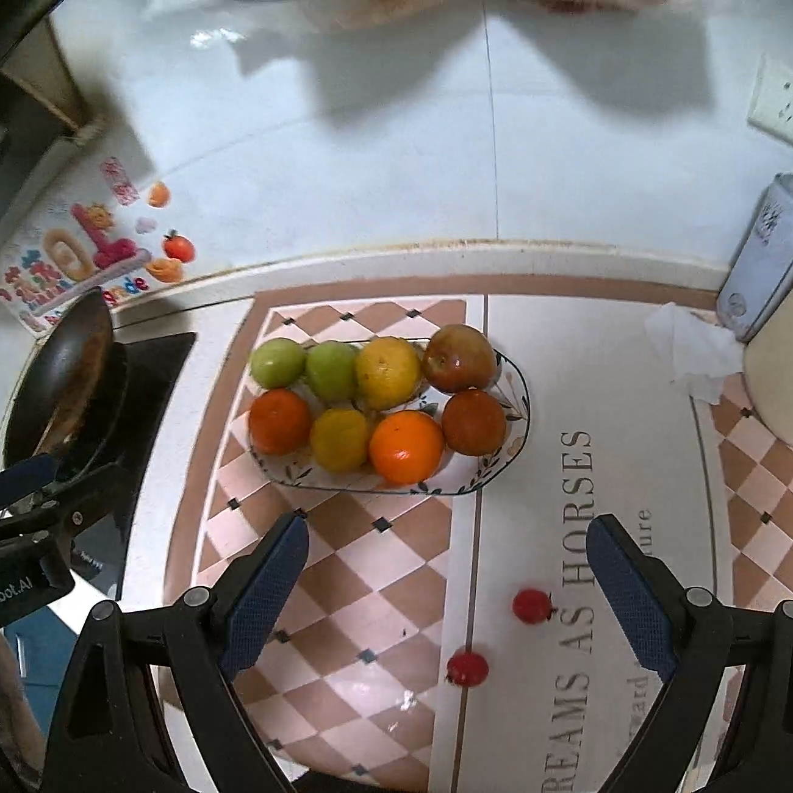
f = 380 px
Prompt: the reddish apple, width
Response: 63 mm

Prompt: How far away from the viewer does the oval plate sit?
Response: 308 mm

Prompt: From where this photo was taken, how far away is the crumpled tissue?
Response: 350 mm

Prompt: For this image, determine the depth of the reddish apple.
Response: 310 mm

